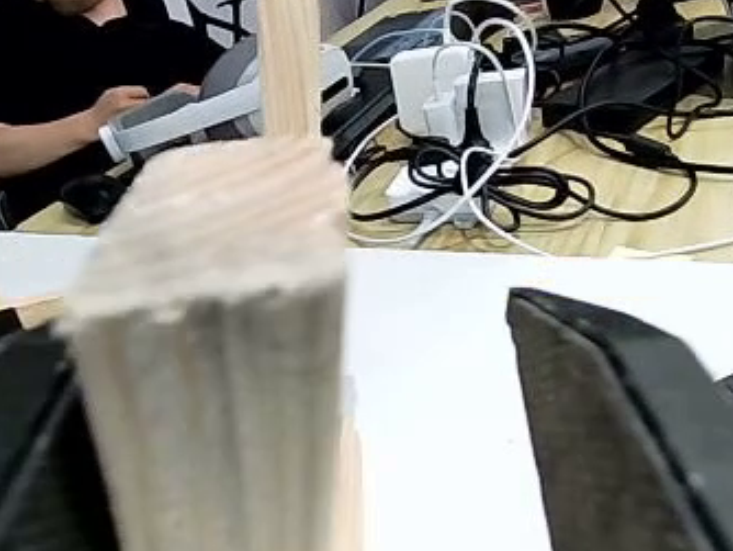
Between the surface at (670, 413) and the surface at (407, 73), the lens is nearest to the surface at (670, 413).
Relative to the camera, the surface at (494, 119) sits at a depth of 580 millimeters.
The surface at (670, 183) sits 544 millimeters from the camera.
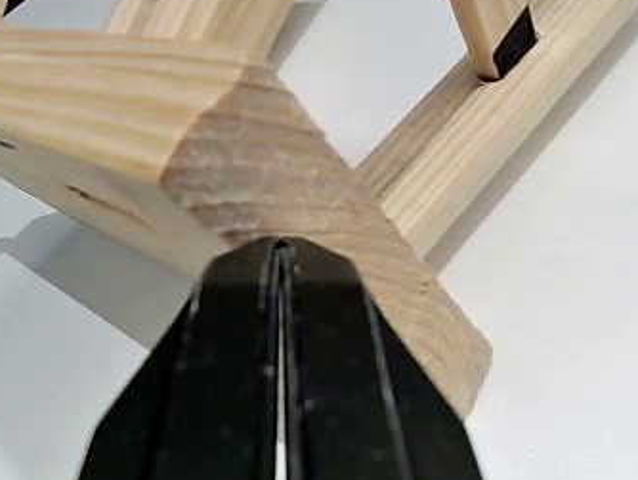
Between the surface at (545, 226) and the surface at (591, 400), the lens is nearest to the surface at (591, 400).
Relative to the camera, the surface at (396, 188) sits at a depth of 212 millimeters.
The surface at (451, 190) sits 206 millimeters from the camera.
